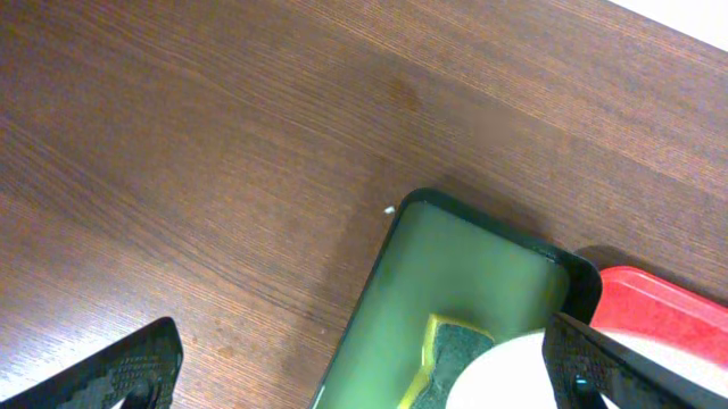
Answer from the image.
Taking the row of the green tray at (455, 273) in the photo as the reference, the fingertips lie below it.
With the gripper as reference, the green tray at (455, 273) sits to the right.
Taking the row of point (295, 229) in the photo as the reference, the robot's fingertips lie below it.
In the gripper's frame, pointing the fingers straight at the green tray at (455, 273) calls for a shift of 8.5 centimeters to the right and 13.8 centimeters down.
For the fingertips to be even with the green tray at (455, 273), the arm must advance 21.3 centimeters.
